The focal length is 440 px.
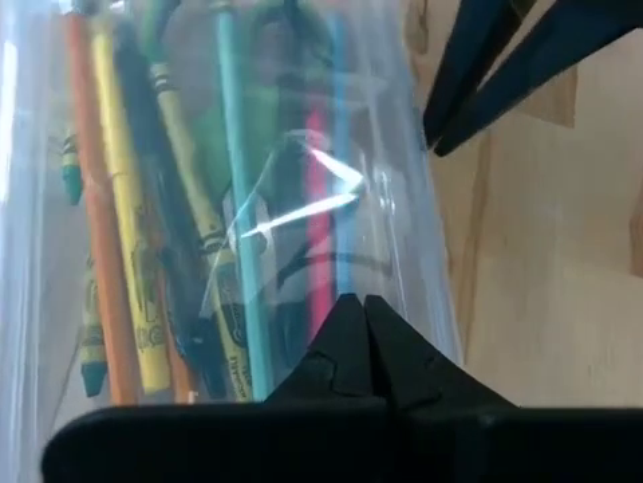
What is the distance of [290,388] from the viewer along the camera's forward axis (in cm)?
6.3

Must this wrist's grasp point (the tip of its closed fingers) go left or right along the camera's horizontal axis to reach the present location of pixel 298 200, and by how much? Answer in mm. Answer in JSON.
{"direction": "left", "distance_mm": 21}

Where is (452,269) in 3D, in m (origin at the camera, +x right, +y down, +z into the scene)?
(0.051, 0.011, 0.167)

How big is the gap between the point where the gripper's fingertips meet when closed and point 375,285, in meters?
0.045

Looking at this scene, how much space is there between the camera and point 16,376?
14.1 cm

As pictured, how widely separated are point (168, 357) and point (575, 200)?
17.2 centimetres

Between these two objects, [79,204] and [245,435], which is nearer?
[245,435]

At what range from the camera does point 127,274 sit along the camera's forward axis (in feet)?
0.487

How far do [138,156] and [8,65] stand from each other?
0.061m

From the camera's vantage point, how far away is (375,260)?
0.512ft

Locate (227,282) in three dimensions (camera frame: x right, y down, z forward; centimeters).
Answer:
(-3.3, 1.4, 15.0)

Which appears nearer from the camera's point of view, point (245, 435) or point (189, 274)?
point (245, 435)

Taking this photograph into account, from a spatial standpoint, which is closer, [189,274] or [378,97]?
[189,274]

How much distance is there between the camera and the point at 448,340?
0.516 ft

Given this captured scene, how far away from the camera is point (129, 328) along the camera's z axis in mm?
145

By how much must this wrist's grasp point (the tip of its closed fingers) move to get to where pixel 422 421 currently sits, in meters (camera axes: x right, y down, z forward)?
(0.001, 0.004, -0.052)

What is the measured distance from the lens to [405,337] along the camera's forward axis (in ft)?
0.266

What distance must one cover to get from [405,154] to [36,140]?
0.449 feet

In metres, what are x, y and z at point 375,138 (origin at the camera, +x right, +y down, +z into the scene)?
(0.021, -0.040, 0.169)

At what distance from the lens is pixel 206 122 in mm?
165

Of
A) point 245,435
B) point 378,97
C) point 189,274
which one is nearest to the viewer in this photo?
point 245,435

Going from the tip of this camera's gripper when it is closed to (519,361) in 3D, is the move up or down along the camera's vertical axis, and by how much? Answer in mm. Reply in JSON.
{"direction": "down", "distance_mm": 26}

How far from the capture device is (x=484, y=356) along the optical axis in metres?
0.162

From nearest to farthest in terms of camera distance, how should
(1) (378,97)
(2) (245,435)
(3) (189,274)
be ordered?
1. (2) (245,435)
2. (3) (189,274)
3. (1) (378,97)

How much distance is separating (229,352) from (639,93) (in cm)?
21.4

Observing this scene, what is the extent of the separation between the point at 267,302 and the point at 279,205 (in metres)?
0.035

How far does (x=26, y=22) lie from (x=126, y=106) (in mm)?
54
